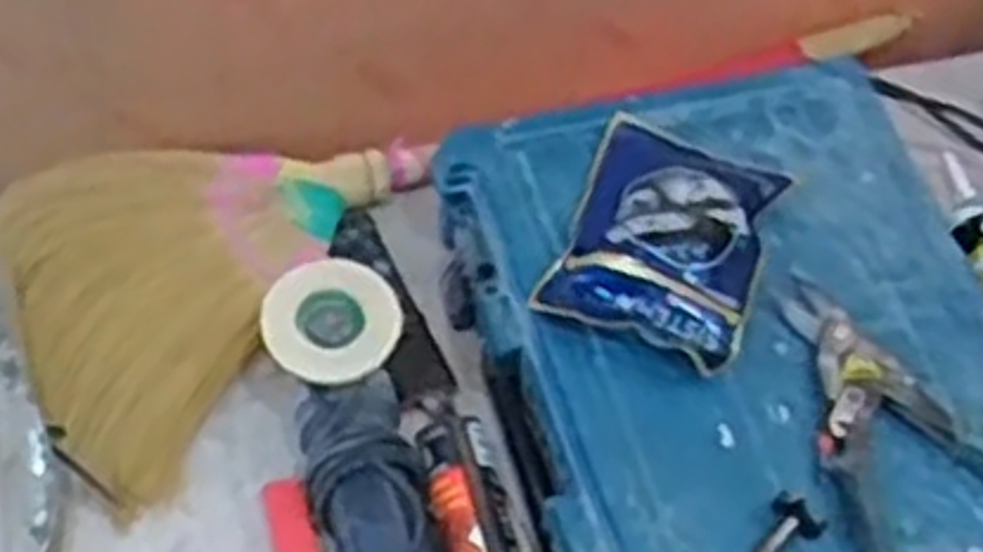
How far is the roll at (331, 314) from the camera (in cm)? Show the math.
Endpoints: (258, 322), (404, 322)
Physical size ≈ 10.2 cm
Apparent size = 404 - 258 = 146 px
Focal length ≈ 1420 px
Depth = focal length × physical size / apparent size = 1420 × 10.2 / 146 = 99.2 cm
